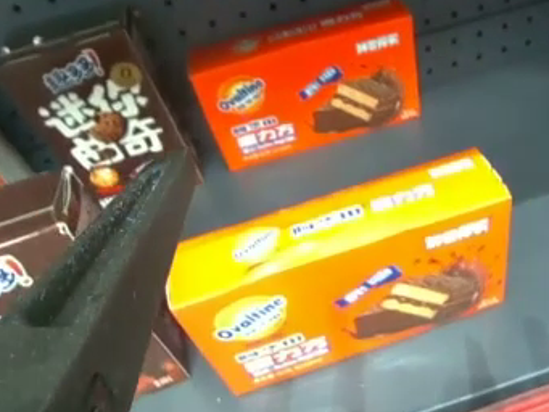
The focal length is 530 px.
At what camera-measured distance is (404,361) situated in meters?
0.312

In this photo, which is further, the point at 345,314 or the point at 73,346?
the point at 345,314

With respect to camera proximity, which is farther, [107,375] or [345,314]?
[345,314]

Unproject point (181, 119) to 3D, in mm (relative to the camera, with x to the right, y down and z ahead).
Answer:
(-76, -73, 465)

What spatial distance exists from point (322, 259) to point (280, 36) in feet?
0.727

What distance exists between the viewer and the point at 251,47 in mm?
408

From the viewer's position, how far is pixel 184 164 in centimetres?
11.9

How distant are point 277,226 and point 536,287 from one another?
178 millimetres

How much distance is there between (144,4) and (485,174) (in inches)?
11.08

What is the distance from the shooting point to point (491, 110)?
43.9 centimetres

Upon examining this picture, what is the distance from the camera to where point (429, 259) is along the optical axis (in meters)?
0.269

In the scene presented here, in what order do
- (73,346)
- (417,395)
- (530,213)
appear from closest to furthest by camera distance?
(73,346), (417,395), (530,213)

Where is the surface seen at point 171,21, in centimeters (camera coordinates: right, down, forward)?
(-7.6, -14.0, 41.7)

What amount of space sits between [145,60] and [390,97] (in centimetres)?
19.4

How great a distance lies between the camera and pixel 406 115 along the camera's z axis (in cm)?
45.4

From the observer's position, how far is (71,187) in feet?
0.845

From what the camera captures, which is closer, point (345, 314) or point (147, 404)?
point (345, 314)

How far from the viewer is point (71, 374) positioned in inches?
3.04

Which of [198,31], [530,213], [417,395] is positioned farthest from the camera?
[198,31]

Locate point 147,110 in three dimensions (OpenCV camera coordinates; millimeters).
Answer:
(-92, -71, 410)

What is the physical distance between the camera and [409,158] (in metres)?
0.424

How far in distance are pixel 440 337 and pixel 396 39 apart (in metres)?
0.227
